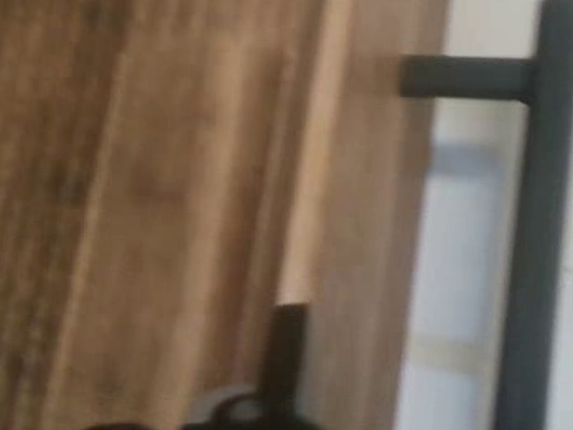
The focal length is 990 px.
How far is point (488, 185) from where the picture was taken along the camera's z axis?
35.7 cm

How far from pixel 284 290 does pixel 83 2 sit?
3.71 inches

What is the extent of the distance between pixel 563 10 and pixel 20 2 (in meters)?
0.155

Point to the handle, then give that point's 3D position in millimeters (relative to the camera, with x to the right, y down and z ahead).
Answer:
[534,243], at (70, 8, 279)

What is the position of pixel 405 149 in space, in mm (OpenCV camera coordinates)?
(39, -22, 324)

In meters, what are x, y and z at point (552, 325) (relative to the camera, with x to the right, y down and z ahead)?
(0.075, 0.031, 0.279)

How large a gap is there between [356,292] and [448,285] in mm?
79

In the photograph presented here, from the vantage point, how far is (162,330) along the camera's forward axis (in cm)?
23.9

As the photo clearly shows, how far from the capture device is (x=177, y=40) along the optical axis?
0.252 m

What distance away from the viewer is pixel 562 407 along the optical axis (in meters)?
0.332

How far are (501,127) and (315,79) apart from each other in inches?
5.19

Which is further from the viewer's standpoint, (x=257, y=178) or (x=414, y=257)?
(x=414, y=257)

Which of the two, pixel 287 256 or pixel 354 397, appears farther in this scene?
pixel 354 397

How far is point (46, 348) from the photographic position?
24.8 cm

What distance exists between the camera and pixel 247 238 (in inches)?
9.44

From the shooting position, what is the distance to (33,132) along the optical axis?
0.856 feet

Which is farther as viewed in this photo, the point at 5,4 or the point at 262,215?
the point at 5,4

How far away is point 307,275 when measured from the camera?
24.5 centimetres
